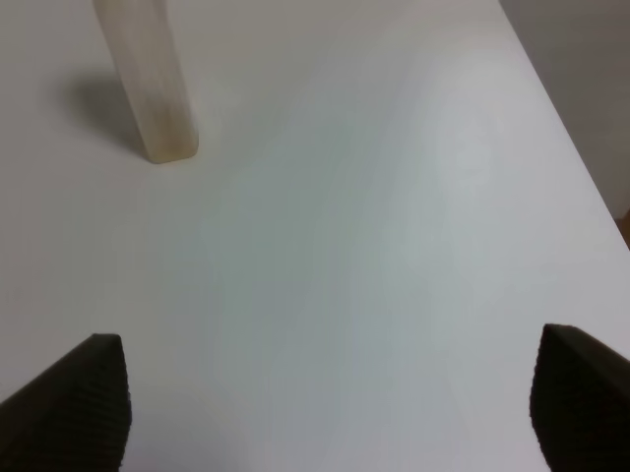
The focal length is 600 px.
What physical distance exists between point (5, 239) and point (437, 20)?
40.3 cm

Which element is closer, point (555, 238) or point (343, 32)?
point (555, 238)

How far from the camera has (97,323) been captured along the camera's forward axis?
1.120 ft

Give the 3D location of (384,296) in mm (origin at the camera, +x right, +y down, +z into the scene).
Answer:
(41, 36, 366)

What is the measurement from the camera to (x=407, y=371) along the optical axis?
33.6cm

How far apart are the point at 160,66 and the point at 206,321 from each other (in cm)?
15.9

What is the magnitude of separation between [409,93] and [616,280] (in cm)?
21.1

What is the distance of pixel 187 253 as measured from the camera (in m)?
0.375

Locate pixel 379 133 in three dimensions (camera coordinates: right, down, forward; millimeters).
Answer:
(47, -79, 454)

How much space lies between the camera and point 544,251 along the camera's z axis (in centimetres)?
39.3

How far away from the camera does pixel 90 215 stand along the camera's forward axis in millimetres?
387

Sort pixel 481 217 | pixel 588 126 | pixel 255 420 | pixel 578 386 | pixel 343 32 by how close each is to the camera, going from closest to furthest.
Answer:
pixel 578 386
pixel 255 420
pixel 481 217
pixel 343 32
pixel 588 126

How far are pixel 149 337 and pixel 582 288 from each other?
0.862 ft

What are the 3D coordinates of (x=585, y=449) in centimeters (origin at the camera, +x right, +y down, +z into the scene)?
(4.2, 3.4, 9.6)

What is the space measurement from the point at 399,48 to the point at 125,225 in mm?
284

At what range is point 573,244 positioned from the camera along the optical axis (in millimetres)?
397

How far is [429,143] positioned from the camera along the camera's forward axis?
0.451 meters

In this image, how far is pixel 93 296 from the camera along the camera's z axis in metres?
0.352

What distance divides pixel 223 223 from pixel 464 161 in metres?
0.182

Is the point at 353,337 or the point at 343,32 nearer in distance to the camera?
the point at 353,337

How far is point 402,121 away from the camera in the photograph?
0.464 metres

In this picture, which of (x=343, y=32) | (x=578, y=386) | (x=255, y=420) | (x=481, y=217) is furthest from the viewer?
(x=343, y=32)

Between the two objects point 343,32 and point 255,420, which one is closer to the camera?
point 255,420
